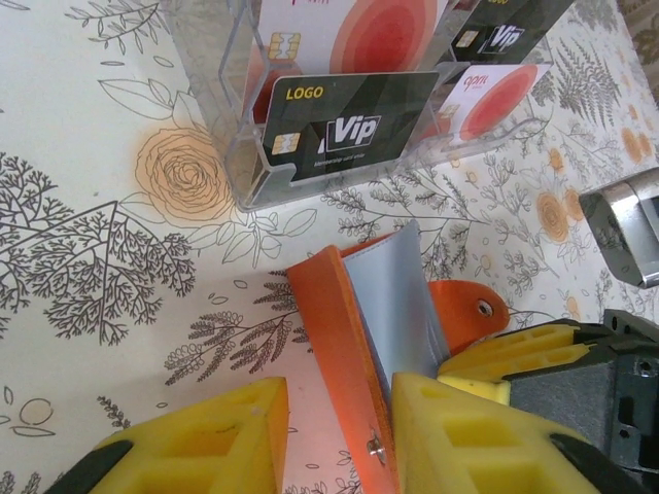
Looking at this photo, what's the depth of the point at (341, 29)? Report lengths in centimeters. 14 cm
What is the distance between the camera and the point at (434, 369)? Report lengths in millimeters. 185 mm
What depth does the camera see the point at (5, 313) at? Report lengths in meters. 0.11 m
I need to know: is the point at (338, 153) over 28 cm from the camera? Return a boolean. False
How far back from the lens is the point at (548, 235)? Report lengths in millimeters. 287 mm
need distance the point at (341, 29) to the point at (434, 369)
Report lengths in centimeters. 15 cm
